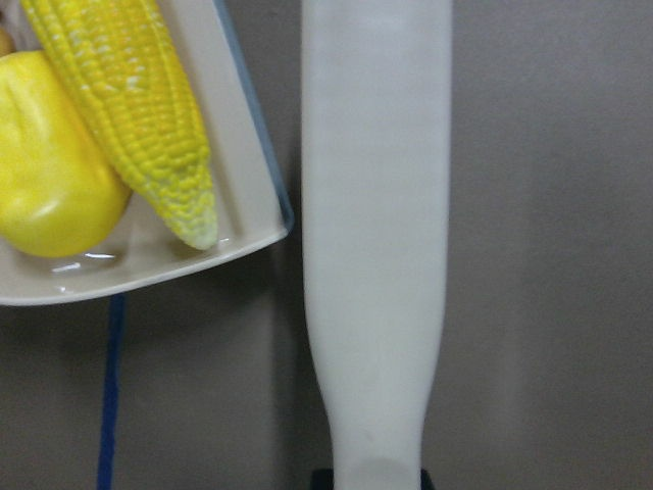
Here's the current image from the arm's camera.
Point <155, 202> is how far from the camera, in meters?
0.216 meters from the camera.

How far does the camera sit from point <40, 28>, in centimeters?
19.8 centimeters, roughly.

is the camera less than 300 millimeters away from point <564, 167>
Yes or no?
yes

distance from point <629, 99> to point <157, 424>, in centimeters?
It's about 31.3 centimeters.

